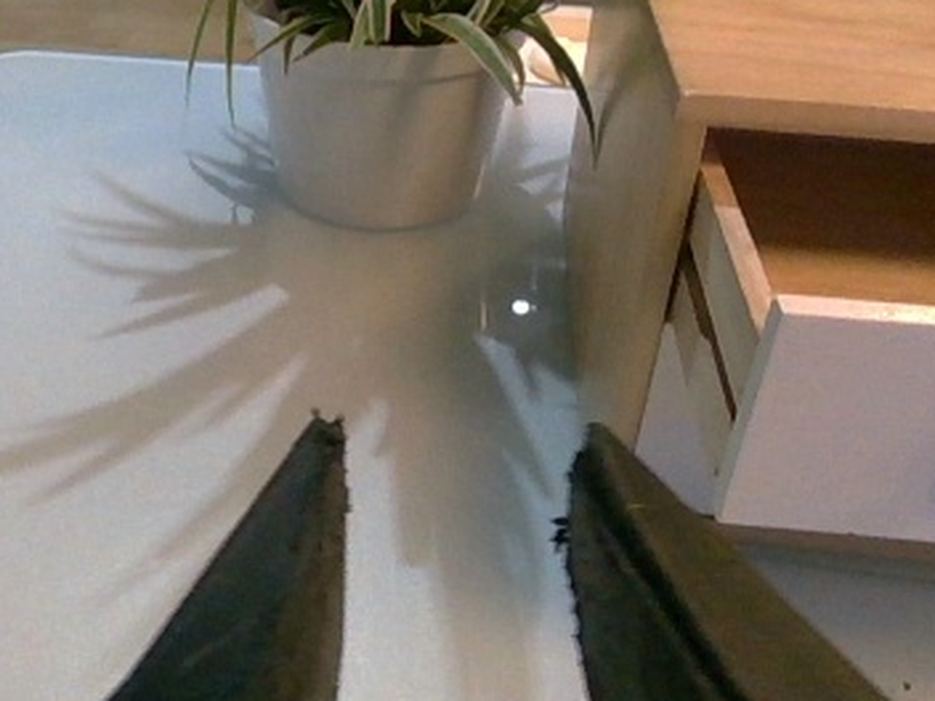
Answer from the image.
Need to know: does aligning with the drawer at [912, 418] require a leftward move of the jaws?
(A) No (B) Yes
(A) No
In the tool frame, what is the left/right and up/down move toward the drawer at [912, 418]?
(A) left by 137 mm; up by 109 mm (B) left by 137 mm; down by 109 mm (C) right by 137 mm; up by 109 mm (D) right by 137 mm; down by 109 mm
(D) right by 137 mm; down by 109 mm
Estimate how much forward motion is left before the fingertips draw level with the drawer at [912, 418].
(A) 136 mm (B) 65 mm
(A) 136 mm
